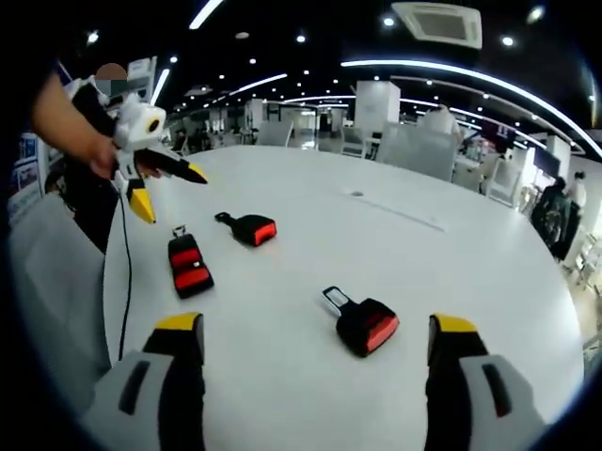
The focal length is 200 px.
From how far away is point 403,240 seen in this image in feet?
1.10

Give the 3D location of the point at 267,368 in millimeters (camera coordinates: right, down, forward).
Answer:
(-36, 123, 143)

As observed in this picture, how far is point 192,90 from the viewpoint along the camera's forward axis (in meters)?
4.19

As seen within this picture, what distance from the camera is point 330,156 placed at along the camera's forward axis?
3.541 ft

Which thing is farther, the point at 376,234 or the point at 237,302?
the point at 376,234

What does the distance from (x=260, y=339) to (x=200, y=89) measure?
6957 millimetres

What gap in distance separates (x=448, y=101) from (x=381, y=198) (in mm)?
6454

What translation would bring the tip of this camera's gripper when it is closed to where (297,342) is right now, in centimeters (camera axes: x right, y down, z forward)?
(-1.5, 4.6, 4.5)

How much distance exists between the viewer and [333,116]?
5.41m

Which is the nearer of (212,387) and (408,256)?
(212,387)

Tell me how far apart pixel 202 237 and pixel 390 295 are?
12.48 inches

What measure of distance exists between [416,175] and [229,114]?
678.4cm

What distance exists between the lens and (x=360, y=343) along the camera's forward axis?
0.485 ft

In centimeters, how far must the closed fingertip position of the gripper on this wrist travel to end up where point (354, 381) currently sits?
7.9

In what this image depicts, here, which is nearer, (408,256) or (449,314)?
(449,314)

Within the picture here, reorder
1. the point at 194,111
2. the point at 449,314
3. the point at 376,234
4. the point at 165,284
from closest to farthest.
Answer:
the point at 449,314, the point at 165,284, the point at 376,234, the point at 194,111

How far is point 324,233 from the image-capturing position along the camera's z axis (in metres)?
0.35

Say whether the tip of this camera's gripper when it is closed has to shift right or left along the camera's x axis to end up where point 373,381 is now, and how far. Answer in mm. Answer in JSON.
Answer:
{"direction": "right", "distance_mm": 54}

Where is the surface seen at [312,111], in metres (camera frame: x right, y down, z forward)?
(0.130, -3.783, 5.495)

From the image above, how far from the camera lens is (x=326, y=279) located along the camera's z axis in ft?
0.82

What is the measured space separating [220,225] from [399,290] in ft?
1.08

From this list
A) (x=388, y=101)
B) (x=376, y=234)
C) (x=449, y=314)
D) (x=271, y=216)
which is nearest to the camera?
(x=449, y=314)

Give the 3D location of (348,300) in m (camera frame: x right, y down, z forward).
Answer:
(0.043, 0.075, 0.201)

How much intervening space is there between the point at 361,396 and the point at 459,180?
302.9 cm

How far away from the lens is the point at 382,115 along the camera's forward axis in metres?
3.92

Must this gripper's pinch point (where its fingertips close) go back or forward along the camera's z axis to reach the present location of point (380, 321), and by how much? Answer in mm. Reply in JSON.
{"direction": "forward", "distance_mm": 32}

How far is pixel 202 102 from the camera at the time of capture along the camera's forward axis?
198.44 inches
